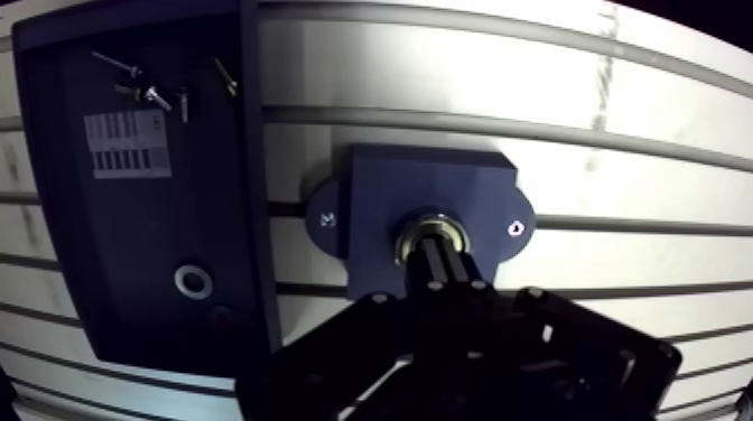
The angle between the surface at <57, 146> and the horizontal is 72 deg.
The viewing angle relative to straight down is 25 deg.
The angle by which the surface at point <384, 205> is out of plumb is 88 deg.
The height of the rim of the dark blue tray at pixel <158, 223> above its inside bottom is 2.6cm.
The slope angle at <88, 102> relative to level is 0 deg.
